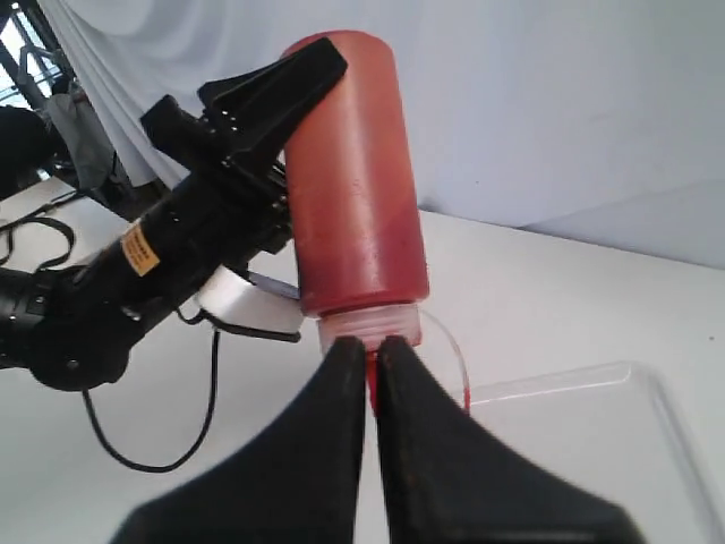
Prompt: what is distance of the surface at x=219, y=54 to the camera
In cm, please. Answer in JSON.
Response: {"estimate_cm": 99.1}

Prompt: From the camera's point of view, which is nearer: the surface at x=195, y=143 or the surface at x=177, y=422? Answer in JSON.
Response: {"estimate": "surface at x=195, y=143"}

Prompt: How far away does the surface at x=522, y=179 sit from the point where this was shot, in cm? Answer in JSON.
Response: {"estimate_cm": 64.4}

